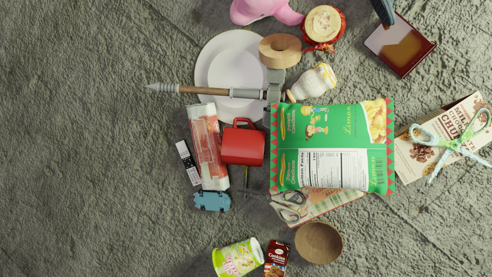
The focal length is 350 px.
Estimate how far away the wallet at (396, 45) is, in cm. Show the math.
Endpoints: (379, 25), (420, 62)
Actual size: about 11.5 cm
Apparent size = sqrt((420 - 379)^2 + (62 - 25)^2) = 55 px
Depth = focal length * actual size / apparent size = 350 * 11.5 / 55 = 73.2 cm
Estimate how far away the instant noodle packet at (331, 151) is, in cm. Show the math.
Endpoints: (270, 146), (393, 146)
Actual size: about 25.9 cm
Apparent size = 393 - 270 = 123 px
Depth = focal length * actual size / apparent size = 350 * 25.9 / 123 = 73.7 cm
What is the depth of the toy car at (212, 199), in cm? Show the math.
Endpoints: (193, 198), (231, 202)
Actual size: about 9.9 cm
Apparent size = sqrt((231 - 193)^2 + (202 - 198)^2) = 38 px
Depth = focal length * actual size / apparent size = 350 * 9.9 / 38 = 91.2 cm
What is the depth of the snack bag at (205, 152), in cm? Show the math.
Endpoints: (200, 103), (216, 190)
Actual size: about 22.4 cm
Apparent size = sqrt((216 - 200)^2 + (190 - 103)^2) = 88 px
Depth = focal length * actual size / apparent size = 350 * 22.4 / 88 = 89.1 cm
